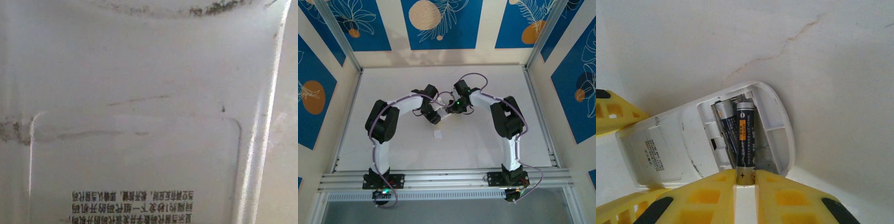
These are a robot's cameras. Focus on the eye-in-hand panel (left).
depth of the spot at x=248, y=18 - 7 cm.
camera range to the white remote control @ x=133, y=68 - 7 cm.
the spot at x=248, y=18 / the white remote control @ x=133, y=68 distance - 2 cm.
